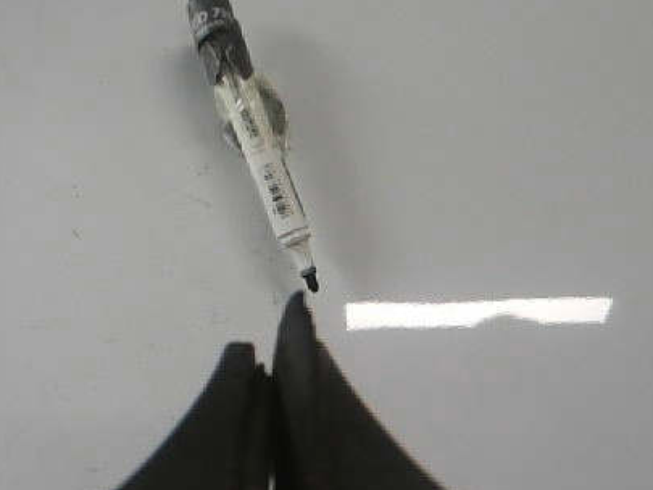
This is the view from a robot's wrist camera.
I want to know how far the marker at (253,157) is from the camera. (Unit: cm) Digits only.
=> 33
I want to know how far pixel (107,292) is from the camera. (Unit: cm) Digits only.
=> 34
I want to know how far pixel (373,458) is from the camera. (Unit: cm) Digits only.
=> 8
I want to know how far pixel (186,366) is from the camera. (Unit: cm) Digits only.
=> 34
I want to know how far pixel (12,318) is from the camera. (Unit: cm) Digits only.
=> 34
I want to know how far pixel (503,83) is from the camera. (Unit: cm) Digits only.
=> 36
